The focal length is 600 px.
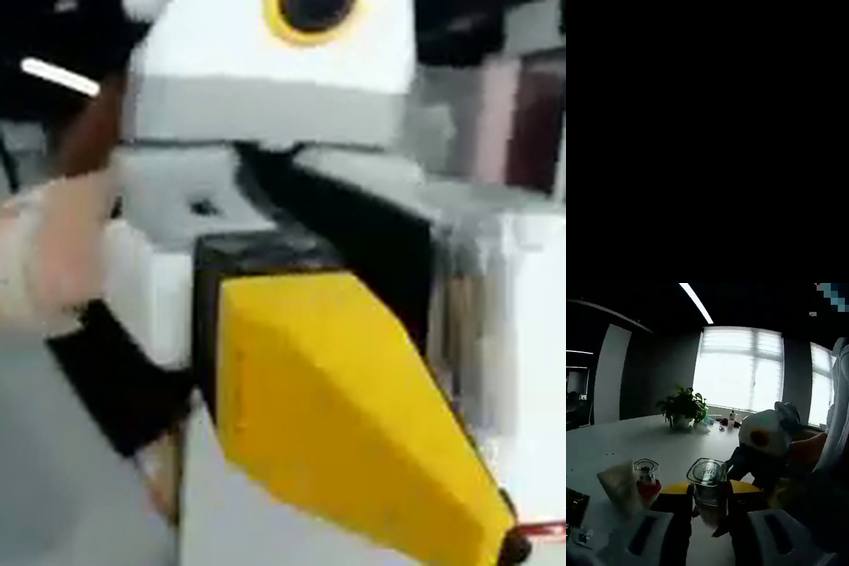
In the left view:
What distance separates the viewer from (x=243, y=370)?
0.09 metres

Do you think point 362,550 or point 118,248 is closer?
point 118,248

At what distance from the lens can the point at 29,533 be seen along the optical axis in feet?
0.92

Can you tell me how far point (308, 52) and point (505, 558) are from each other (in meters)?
0.13

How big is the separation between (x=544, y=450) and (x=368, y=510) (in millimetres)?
24

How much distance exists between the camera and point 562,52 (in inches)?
26.93

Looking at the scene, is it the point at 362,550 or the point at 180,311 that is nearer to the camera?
the point at 180,311

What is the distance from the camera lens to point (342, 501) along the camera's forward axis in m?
0.07

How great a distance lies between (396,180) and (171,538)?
0.31 metres

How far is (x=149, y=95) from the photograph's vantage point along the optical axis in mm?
145

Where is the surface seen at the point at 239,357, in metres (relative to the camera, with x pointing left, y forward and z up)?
(0.006, 0.085, -0.010)

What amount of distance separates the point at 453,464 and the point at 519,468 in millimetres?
13

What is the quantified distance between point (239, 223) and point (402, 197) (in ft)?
0.16

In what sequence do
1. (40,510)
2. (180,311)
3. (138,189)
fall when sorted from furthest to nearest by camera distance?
(40,510) > (138,189) > (180,311)

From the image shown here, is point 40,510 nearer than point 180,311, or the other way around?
point 180,311

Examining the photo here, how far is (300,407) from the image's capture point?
7.6 cm

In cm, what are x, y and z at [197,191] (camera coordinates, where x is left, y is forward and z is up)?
(2.0, 13.2, 2.0)

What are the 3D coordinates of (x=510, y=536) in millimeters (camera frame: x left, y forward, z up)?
(-24, 57, -27)

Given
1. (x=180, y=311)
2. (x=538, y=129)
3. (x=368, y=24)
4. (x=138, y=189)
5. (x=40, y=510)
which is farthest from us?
(x=538, y=129)

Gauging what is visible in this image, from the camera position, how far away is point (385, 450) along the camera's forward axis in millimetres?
66

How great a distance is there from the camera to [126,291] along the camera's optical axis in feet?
0.38

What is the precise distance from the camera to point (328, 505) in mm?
74
